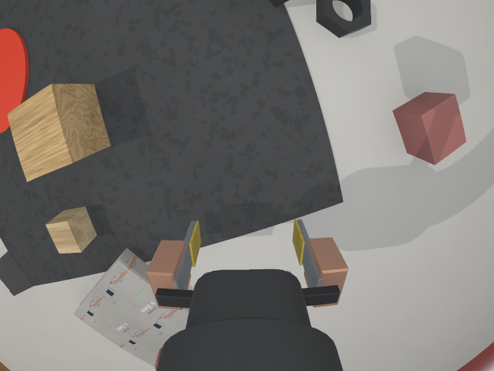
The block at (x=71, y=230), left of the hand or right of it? I'd say left.
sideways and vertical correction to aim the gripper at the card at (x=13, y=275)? Move 11.9 inches to the left and 3.6 inches down to align with the card at (x=13, y=275).
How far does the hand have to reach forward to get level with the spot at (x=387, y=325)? About 0.3 inches.
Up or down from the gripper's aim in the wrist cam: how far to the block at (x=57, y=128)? I'd say 3.2 inches up.
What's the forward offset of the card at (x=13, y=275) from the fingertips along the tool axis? Still 0.2 inches.
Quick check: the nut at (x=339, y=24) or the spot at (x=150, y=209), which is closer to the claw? That's the spot at (x=150, y=209).
